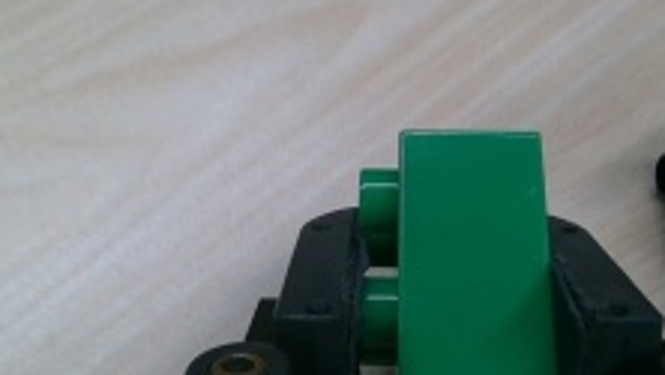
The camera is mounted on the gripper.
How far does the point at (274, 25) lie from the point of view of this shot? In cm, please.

approx. 15.6 cm

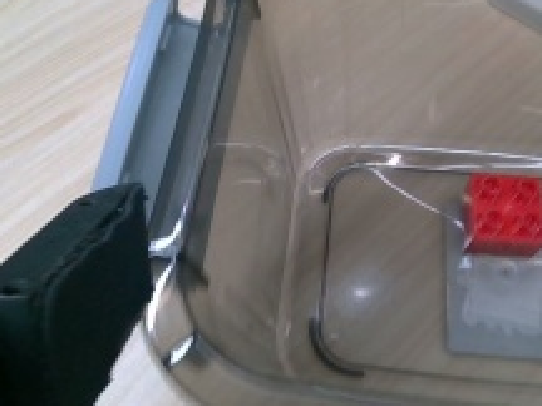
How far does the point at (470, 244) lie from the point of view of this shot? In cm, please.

approx. 24.1 cm

